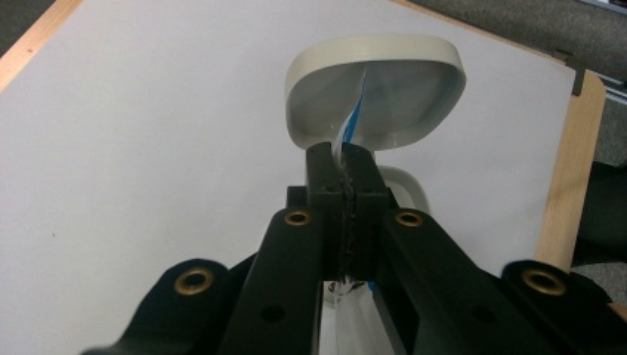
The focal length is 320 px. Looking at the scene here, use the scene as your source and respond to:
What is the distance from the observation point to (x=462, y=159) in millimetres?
298

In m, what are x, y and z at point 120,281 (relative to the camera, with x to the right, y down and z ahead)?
(-0.152, 0.084, 0.252)

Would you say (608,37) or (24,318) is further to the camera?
(608,37)

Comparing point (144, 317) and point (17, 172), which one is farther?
point (17, 172)

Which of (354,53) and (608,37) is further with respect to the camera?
(608,37)

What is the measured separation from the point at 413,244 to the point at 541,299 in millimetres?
25

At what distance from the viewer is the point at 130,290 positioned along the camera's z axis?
0.251 meters

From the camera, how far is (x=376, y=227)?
8.9 centimetres

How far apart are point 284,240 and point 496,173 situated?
28.5 cm

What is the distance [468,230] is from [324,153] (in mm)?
208

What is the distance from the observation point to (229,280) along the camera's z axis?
0.064 m

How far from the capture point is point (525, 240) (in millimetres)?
277

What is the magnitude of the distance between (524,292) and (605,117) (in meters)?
1.415

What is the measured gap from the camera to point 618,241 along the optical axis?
0.302m

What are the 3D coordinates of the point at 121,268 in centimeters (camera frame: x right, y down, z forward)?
(-15.3, 7.4, 25.6)

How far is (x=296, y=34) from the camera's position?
1.090ft

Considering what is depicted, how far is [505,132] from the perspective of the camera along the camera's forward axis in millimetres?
309
